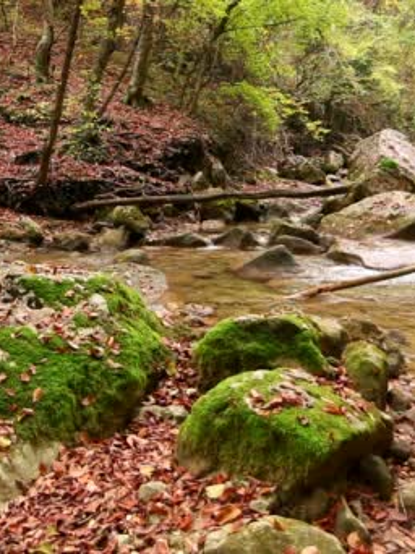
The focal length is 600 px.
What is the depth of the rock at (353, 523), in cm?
365.0
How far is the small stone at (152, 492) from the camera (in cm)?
396.9
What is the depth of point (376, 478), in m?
4.141
